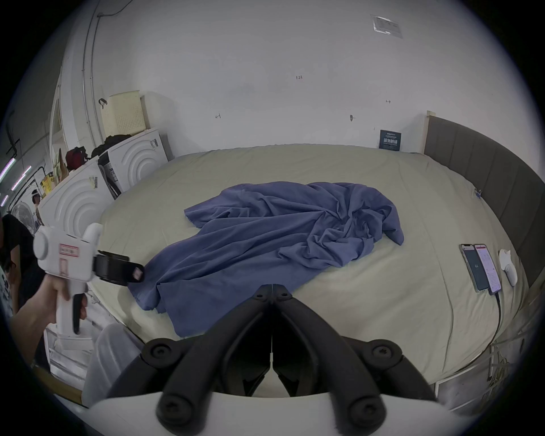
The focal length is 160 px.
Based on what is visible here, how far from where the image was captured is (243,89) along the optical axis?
919 mm

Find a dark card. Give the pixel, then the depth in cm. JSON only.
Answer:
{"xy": [390, 140], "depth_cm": 88.9}

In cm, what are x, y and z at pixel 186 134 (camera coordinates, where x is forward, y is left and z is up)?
(123.5, 79.8, 77.7)

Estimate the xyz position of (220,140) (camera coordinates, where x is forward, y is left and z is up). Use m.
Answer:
(1.218, 0.442, 0.656)

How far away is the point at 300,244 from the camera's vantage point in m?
0.292

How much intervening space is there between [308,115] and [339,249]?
1.043 metres

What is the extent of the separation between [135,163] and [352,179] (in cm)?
147.8

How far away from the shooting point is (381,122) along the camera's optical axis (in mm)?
836

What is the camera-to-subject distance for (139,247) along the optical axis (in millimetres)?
365

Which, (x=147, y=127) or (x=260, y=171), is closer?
(x=260, y=171)

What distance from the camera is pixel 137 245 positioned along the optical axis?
373 millimetres

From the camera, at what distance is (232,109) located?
1034 millimetres

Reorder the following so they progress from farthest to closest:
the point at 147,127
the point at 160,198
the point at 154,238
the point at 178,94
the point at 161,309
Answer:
the point at 147,127, the point at 178,94, the point at 160,198, the point at 154,238, the point at 161,309

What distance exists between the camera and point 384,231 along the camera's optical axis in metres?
0.306

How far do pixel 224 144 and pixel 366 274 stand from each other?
135.5 cm

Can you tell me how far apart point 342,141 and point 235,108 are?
2.747ft

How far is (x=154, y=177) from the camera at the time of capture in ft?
2.850

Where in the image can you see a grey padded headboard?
(486, 176)

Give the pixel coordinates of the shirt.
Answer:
[281,229]

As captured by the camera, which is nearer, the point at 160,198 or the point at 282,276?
the point at 282,276
